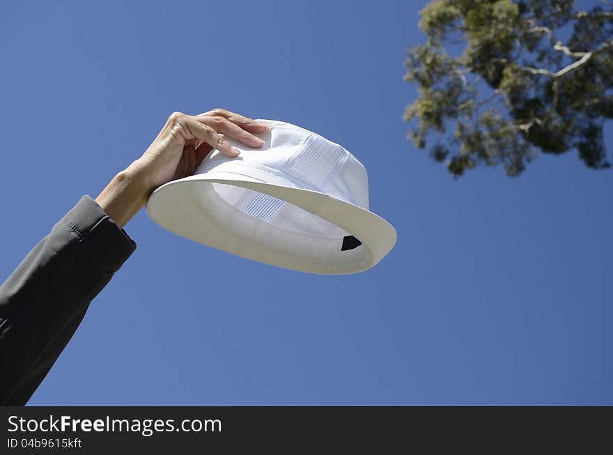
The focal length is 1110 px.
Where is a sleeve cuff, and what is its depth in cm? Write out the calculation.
Position in the image: (99, 235)
Opposite edges: (76, 205), (122, 263)
Span in pixels = √((122 − 76)² + (263 − 205)²) = 74 px
True span ≈ 7.6 cm
Depth = focal length × true span / span in pixels = 1110 × 7.6 / 74 = 114.0 cm
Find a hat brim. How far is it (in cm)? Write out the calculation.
Position in the image: (322, 205)
Opposite edges: (148, 203), (395, 240)
Span in pixels = √((395 − 148)² + (240 − 203)²) = 250 px
True span ≈ 28.8 cm
Depth = focal length × true span / span in pixels = 1110 × 28.8 / 250 = 127.9 cm
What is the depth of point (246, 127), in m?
1.28
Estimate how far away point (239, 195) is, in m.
1.39
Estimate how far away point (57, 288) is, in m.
1.09
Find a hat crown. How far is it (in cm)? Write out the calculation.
Position in the image: (297, 163)
Opposite edges: (214, 150), (367, 177)
Span in pixels = √((367 − 214)² + (177 − 150)²) = 155 px
True span ≈ 17.4 cm
Depth = focal length × true span / span in pixels = 1110 × 17.4 / 155 = 124.6 cm
